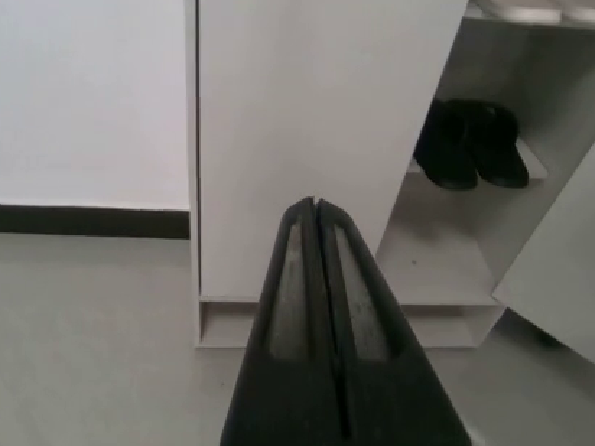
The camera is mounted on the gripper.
Operator: How much is the distance from pixel x=253, y=23 to pixel x=94, y=71, in mm?
Robot: Approx. 396 mm
Operator: For pixel x=234, y=64 and pixel x=227, y=364, which is farther from the camera?
Robot: Pixel x=227, y=364
Operator: Where along the depth axis is pixel x=253, y=23, counting from the camera, in mm?
Robot: Approx. 405 mm
Operator: Need depth of the floor @ x=5, y=360 from the camera. In mm, please.
Robot: Approx. 691 mm
Operator: Depth to pixel x=5, y=114, please. In mm, please.
Robot: Approx. 721 mm
Operator: Camera-to-pixel x=169, y=155 range, in mm?
Robot: Approx. 803 mm
Operator: Find the depth of pixel x=337, y=129. In mm, please.
Robot: Approx. 492 mm
